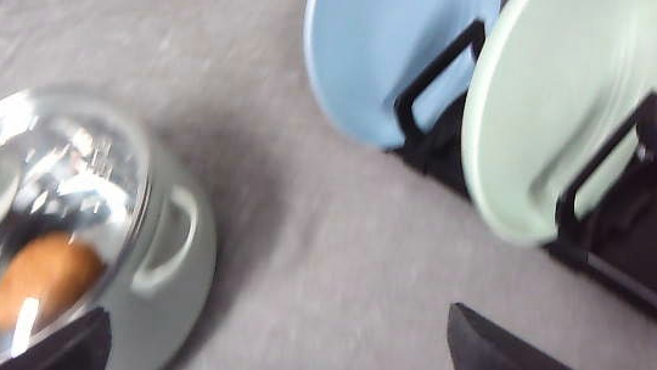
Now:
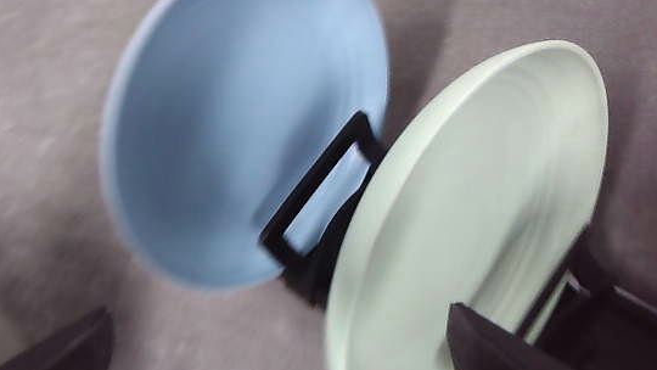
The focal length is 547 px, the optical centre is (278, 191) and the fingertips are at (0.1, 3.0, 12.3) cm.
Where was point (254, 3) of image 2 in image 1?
out of view
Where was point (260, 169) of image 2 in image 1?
[395, 63]
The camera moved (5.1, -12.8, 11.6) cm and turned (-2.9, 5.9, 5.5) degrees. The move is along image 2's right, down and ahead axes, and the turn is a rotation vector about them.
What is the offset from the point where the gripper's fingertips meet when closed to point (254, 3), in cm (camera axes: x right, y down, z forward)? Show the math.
In image 1: out of view, so can't triangulate
Depth ≈ 30.1 cm
Right of the camera = (x - centre x) × depth / focal length = (254 - 278) × 30.1 / 547 = -1.3 cm
Down from the camera = (y - centre y) × depth / focal length = (3 - 191) × 30.1 / 547 = -10.3 cm
Offset = (right, down, depth) - fingertips = (-1.3, -10.3, 30.1) - (0.1, 3.0, 12.3) = (-1.4, -13.3, 17.8) cm
Between the fingers? no
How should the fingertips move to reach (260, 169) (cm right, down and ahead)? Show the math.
In image 1: (395, 63)
Lens distortion: small
With the camera's turn undone = (395, 63) rotated by (2.9, -5.9, -5.5) degrees = (324, 28)
Shift in y = 28 - 169 = -141 px
Pixels from centre = 28 - 191 = -163 px
Depth = (focal length × move down - pixels from centre × move ahead) / shift = (547 × (-12.8) - (-163) × 11.6) / (-141) = (-7001.6 - (-1890.8)) / (-141) = -5110.8 / (-141) = 36.2 cm
Right of the camera = (x - centre x) × depth / focal length = (260 - 278) × 36.2 / 547 = -1.2 cm
Down from the camera = (y - centre y) × depth / focal length = (169 - 191) × 36.2 / 547 = -1.5 cm
Offset = (right, down, depth) - fingertips = (-1.2, -1.5, 36.2) - (0.1, 3.0, 12.3) = (-1.3, -4.5, 23.9) cm
Between the fingers? no
